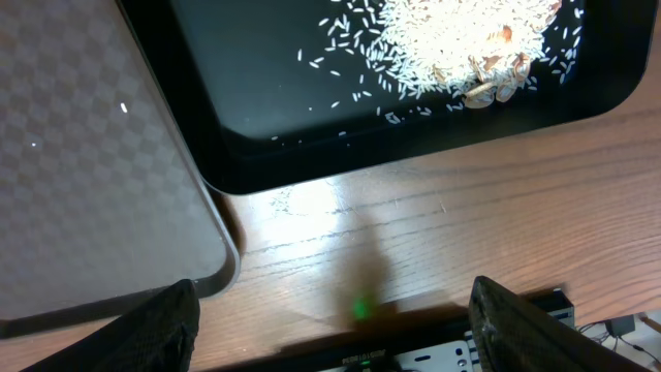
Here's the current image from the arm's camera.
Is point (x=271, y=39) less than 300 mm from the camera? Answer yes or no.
Yes
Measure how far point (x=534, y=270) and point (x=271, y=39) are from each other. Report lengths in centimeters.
~30.9 cm
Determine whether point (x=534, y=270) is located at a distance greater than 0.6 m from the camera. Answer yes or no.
No
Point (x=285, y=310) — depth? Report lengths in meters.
About 0.335 m from the camera.
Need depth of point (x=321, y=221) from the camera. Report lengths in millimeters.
About 286 mm.
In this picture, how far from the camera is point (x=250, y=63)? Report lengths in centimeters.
It's 22.3 cm away.
